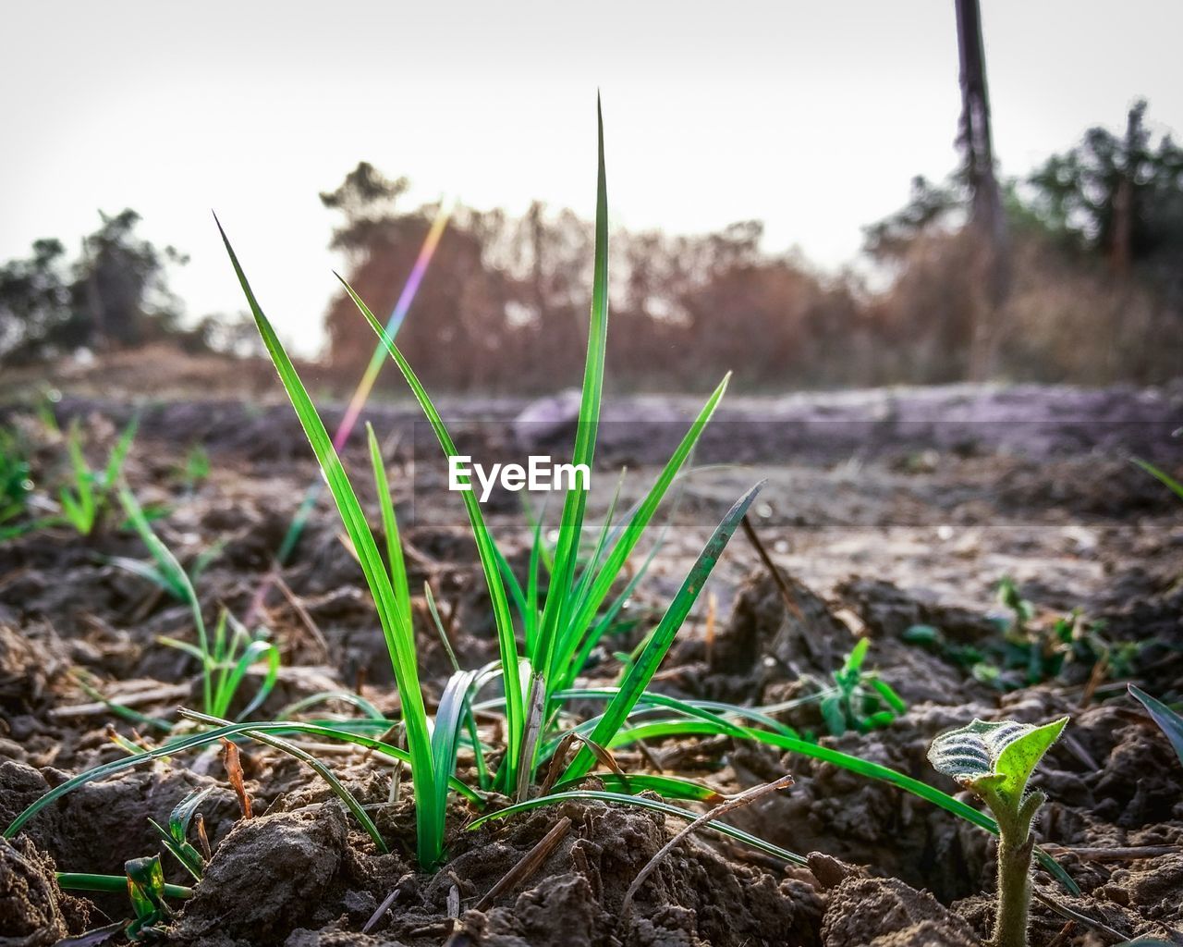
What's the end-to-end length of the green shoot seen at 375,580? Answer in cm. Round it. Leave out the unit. 15
